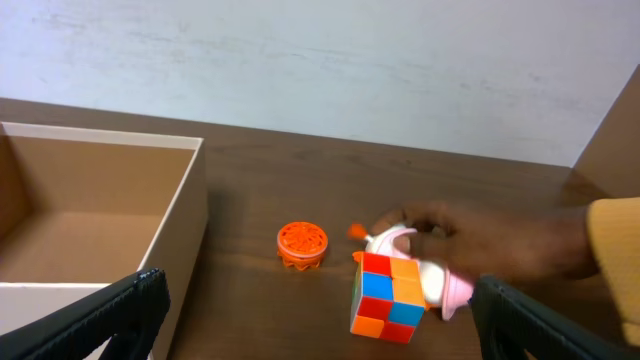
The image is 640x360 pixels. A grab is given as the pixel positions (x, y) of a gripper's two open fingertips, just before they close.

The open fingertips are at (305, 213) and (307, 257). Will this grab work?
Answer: No

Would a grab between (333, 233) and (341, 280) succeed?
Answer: No

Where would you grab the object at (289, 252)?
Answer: [[267, 245], [335, 254]]

